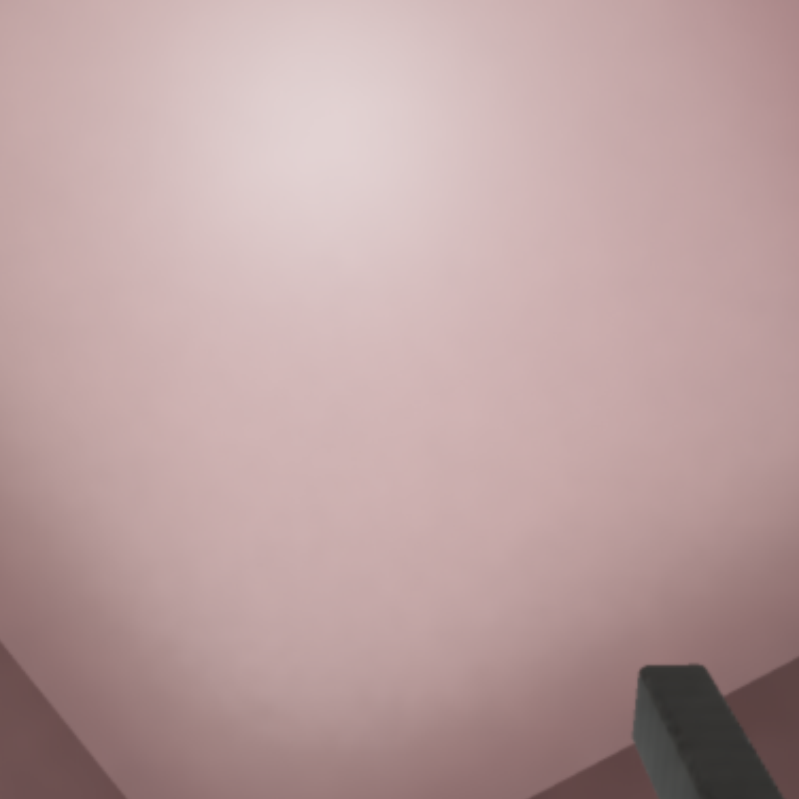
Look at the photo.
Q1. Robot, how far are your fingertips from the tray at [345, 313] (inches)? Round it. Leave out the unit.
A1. 4

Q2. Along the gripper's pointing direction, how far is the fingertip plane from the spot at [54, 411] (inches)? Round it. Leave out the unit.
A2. 4

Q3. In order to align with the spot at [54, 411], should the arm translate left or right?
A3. left

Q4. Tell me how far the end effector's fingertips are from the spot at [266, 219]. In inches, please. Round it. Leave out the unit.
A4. 5

